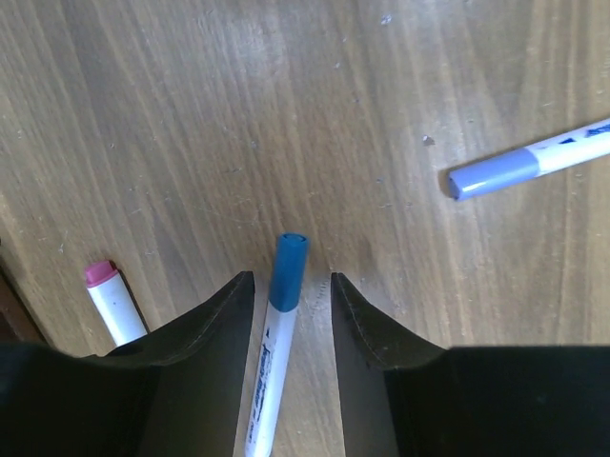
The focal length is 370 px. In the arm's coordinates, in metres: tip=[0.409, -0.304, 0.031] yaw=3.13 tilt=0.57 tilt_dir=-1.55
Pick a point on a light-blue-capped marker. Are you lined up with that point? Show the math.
Light-blue-capped marker: pixel (293, 247)
Where the gripper would land: (291, 277)
Error right in the picture ≈ 0.001 m
Error up in the picture ≈ 0.013 m
Picture right, in the arm's axes = (cos(yaw), sin(yaw)) = (cos(3.13), sin(3.13)) = (-1.000, 0.012)
Picture up, in the arm's axes = (-sin(yaw), cos(yaw)) = (-0.012, -1.000)
Move = error right × picture right + error up × picture up = 0.001 × (-1.000, 0.012) + 0.013 × (-0.012, -1.000) = (-0.001, -0.013) m
New position = tip + move = (0.409, -0.304) + (-0.001, -0.013) = (0.408, -0.317) m
Distance to move = √((-0.001)² + (-0.013)²) = 0.013 m
Lined up (within 0.02 m)? 0.013 < 0.02, so yes
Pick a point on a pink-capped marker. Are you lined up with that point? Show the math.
Pink-capped marker: pixel (109, 292)
Where the gripper would land: (291, 277)
Error right in the picture ≈ -0.074 m
Error up in the picture ≈ -0.005 m
Picture right, in the arm's axes = (cos(yaw), sin(yaw)) = (cos(3.13), sin(3.13)) = (-1.000, 0.012)
Picture up, in the arm's axes = (-sin(yaw), cos(yaw)) = (-0.012, -1.000)
Move = error right × picture right + error up × picture up = -0.074 × (-1.000, 0.012) + (-0.005) × (-0.012, -1.000) = (0.074, 0.004) m
New position = tip + move = (0.409, -0.304) + (0.074, 0.004) = (0.483, -0.300) m
Distance to move = √(0.074² + 0.004²) = 0.074 m
Lined up (within 0.02 m)? 0.074 ≥ 0.02, so no
